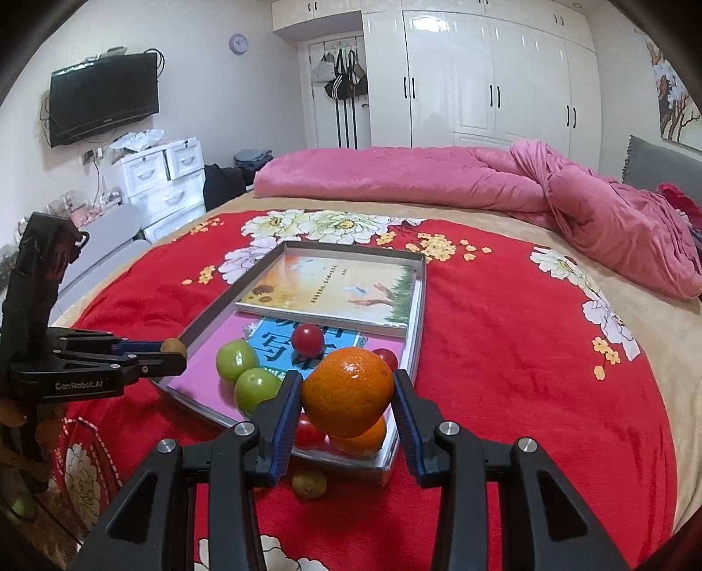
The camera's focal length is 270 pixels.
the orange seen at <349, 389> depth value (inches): 4
